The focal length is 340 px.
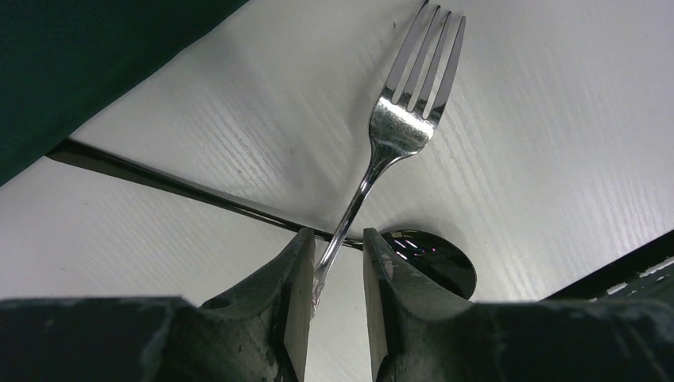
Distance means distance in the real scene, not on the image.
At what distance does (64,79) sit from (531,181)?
0.214 m

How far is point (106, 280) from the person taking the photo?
0.176 meters

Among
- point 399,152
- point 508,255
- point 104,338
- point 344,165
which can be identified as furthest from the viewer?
point 508,255

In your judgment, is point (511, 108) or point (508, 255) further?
point (508, 255)

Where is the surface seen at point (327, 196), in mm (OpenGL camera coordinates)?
(-7, -2, -169)

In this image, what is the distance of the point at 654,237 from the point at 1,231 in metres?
0.339

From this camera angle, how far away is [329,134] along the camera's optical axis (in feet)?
0.521

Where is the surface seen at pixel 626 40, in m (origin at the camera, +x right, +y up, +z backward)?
(0.128, 0.068, -0.154)

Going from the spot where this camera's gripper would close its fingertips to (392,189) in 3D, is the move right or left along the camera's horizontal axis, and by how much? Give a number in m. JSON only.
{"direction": "right", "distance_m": 0.027}

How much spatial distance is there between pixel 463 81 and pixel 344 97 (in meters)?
0.055

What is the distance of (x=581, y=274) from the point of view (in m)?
0.195

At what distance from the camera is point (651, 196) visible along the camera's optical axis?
0.594 feet

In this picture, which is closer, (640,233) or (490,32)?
(490,32)

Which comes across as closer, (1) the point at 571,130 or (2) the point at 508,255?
(1) the point at 571,130

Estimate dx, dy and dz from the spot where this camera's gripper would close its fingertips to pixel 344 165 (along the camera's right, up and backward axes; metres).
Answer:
(0.003, 0.031, -0.015)

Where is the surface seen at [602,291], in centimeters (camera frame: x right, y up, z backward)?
(15.3, -5.9, -20.0)

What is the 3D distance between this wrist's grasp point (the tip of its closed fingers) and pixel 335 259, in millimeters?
32

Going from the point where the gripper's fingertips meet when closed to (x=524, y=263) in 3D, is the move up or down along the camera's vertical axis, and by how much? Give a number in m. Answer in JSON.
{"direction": "down", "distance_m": 0.021}

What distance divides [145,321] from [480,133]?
16.1 centimetres

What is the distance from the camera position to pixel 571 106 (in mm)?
162

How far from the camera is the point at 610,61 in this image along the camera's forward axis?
15.6 cm

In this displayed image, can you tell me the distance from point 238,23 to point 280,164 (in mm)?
62

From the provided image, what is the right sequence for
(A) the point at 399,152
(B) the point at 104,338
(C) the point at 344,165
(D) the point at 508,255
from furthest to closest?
1. (D) the point at 508,255
2. (C) the point at 344,165
3. (A) the point at 399,152
4. (B) the point at 104,338

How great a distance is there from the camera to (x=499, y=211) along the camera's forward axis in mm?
178

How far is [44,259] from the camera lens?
0.557 feet

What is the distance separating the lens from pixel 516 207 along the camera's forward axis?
178 mm

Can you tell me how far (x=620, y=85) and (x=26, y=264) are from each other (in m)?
0.301
